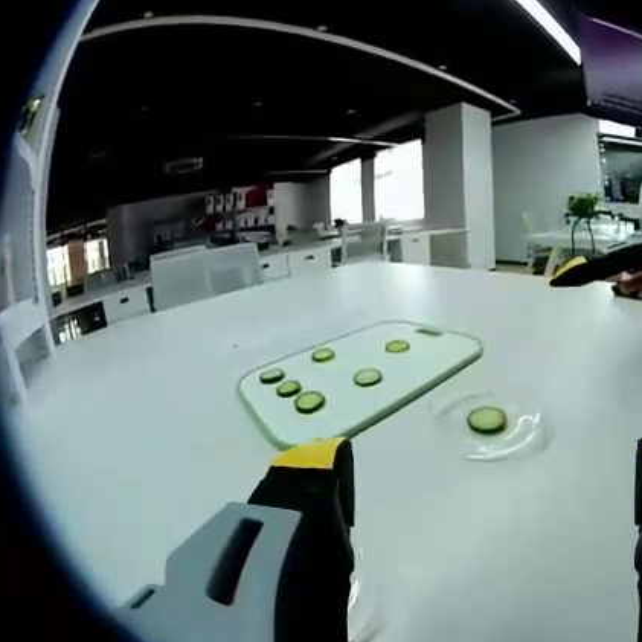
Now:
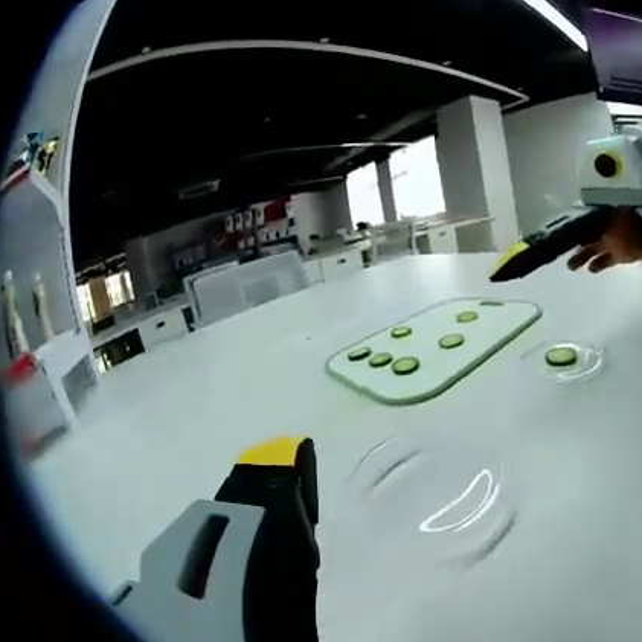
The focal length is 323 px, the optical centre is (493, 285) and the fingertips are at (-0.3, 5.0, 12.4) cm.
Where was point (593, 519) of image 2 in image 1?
out of view
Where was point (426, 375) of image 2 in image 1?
[327, 419]
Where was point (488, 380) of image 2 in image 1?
[393, 438]
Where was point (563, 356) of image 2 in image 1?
[490, 419]
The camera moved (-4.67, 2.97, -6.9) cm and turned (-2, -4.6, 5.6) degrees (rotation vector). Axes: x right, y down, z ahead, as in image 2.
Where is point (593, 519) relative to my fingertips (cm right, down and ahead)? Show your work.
In image 1: out of view, so can't triangulate
Depth by eye ~ 14.2 cm
Right of the camera ~ 5.7 cm
Down from the camera ~ 13.4 cm
Offset = (right, down, depth) - fingertips = (5.7, 13.4, 14.2) - (-0.3, 5.0, 12.4) = (6.0, 8.4, 1.8) cm
Between the fingers? no
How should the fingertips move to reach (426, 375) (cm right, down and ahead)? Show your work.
In image 1: (327, 419)
Lens distortion: too large to triangulate
Depth by eye ~ 33.1 cm
Right of the camera ~ -7.2 cm
Down from the camera ~ 9.7 cm
Offset = (right, down, depth) - fingertips = (-7.2, 9.7, 33.1) - (-0.3, 5.0, 12.4) = (-6.9, 4.7, 20.7) cm
Between the fingers? no
